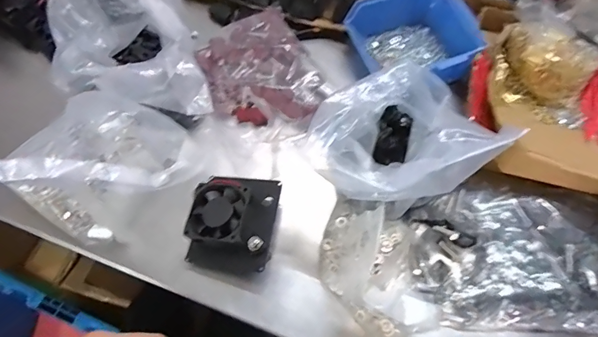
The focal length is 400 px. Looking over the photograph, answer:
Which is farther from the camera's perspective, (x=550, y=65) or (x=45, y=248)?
(x=45, y=248)

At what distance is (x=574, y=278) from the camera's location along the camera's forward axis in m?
0.39

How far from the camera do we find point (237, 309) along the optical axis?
40.8 centimetres

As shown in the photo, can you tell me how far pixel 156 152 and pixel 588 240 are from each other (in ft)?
1.47

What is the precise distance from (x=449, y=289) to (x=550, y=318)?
0.10 meters

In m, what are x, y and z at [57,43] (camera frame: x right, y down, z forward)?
(-0.229, -0.119, 0.378)

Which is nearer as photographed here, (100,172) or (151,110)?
(100,172)

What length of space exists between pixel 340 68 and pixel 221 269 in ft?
1.02

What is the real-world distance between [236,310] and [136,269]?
0.376 ft

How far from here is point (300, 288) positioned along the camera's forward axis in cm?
41.4

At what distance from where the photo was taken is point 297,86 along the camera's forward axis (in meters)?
0.47

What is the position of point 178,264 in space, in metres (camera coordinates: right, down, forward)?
(-0.126, 0.100, 0.413)

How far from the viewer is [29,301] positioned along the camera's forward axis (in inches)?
34.72

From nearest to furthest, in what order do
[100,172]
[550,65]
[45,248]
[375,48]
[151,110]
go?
1. [100,172]
2. [151,110]
3. [550,65]
4. [375,48]
5. [45,248]

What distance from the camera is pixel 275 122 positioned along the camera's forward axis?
0.48 m

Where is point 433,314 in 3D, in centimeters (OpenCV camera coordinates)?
(12.3, 13.3, 36.3)

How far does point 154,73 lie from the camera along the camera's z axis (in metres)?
0.38

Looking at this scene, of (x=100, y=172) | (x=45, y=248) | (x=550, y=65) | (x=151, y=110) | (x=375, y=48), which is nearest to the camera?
(x=100, y=172)

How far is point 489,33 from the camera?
519 mm

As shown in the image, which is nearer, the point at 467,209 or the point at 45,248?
the point at 467,209

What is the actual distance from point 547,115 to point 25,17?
2.230 feet

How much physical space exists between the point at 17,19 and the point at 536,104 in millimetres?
681

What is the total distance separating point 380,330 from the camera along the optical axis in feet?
1.28
